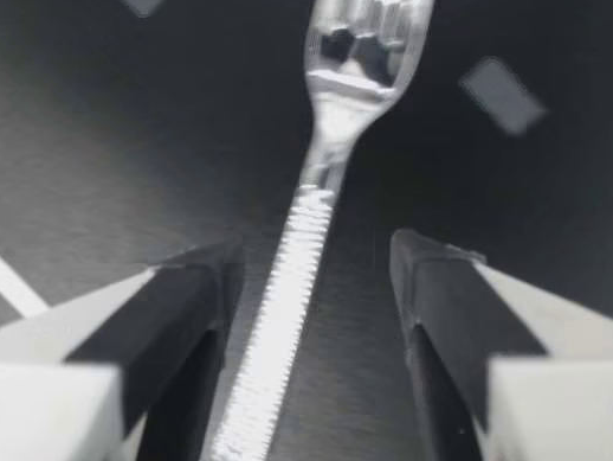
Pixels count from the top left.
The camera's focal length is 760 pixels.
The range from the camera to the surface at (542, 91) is 19 cm.
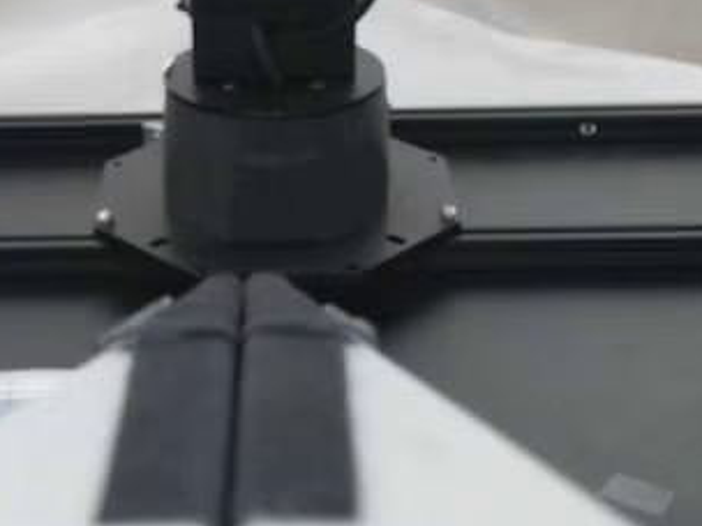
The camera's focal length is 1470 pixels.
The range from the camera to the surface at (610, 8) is 106 cm.
